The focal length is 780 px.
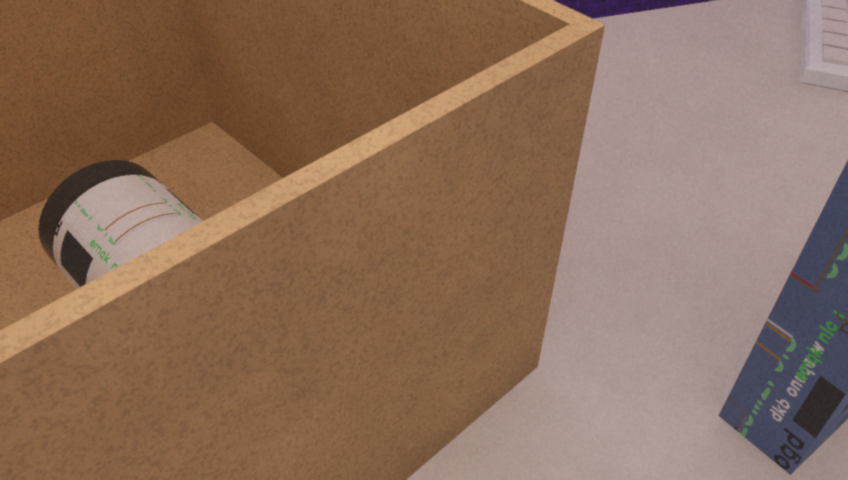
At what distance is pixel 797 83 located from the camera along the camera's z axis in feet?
1.703

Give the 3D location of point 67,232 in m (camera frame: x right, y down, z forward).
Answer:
(-0.152, -0.003, 0.332)

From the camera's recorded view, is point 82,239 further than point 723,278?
No

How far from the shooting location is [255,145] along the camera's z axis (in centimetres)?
44.4

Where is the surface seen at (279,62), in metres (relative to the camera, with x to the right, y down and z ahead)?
(-0.069, -0.085, 0.375)

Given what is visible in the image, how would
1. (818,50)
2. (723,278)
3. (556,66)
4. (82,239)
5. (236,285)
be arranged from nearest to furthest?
1. (236,285)
2. (556,66)
3. (82,239)
4. (723,278)
5. (818,50)

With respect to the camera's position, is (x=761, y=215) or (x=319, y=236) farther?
(x=761, y=215)

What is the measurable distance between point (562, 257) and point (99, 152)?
10.15 inches

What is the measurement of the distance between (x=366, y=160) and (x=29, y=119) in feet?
0.915

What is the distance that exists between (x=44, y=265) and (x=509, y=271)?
245 mm

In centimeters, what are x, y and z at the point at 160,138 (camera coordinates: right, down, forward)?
(-15.3, -5.9, 45.3)

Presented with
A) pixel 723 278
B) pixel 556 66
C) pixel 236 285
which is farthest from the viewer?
pixel 723 278

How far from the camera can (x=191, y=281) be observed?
0.543 ft

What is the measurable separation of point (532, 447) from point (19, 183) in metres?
0.292

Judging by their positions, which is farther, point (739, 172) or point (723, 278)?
point (739, 172)

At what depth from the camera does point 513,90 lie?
215mm

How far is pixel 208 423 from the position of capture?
0.197 meters

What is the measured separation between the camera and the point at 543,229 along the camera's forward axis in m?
0.278

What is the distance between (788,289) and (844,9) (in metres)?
0.380

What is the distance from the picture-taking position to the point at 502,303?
0.286m

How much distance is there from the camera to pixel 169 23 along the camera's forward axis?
0.418 m

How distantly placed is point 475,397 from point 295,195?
0.167 meters

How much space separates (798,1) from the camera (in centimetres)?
60.1
